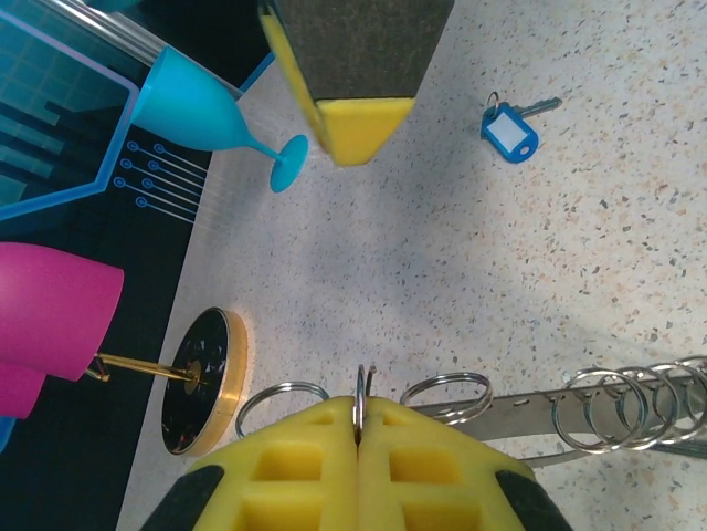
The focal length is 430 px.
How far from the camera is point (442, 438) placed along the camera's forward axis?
0.239ft

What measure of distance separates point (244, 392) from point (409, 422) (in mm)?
358

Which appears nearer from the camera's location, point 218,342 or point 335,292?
point 335,292

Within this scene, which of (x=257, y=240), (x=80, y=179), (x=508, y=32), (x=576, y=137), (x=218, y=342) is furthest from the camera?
(x=80, y=179)

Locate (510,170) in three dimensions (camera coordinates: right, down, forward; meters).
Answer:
(0.095, -0.056, 0.258)

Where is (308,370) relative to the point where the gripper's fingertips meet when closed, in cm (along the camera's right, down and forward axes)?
(-3.7, 4.9, 24.9)

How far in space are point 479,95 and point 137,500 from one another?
571 millimetres

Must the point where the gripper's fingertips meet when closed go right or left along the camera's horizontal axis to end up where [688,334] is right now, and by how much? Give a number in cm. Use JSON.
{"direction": "right", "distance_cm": 12.9}

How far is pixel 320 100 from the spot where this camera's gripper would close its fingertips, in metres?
0.103

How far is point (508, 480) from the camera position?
0.201 ft

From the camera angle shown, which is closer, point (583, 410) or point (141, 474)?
point (583, 410)

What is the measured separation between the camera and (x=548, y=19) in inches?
10.85

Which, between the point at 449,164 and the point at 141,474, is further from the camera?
the point at 141,474

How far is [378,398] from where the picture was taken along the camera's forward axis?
3.51 inches

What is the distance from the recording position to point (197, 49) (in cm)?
77.4

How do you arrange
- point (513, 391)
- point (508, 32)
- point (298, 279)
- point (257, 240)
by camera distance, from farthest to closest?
point (257, 240) → point (298, 279) → point (508, 32) → point (513, 391)

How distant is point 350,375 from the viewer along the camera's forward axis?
303 millimetres

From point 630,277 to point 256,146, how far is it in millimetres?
399

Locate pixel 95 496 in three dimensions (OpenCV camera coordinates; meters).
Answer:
(-0.324, 0.290, 0.535)

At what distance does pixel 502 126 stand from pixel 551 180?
2.18 inches

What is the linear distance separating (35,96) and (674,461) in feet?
2.692

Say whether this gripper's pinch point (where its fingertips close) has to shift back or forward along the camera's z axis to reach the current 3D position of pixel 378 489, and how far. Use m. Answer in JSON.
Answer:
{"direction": "back", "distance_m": 0.033}

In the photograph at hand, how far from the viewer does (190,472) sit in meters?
0.064

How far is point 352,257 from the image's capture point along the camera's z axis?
1.147ft

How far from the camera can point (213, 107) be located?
415mm

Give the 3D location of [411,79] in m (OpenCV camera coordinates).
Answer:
(0.020, -0.063, 0.145)

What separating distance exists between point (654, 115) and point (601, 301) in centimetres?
9.4
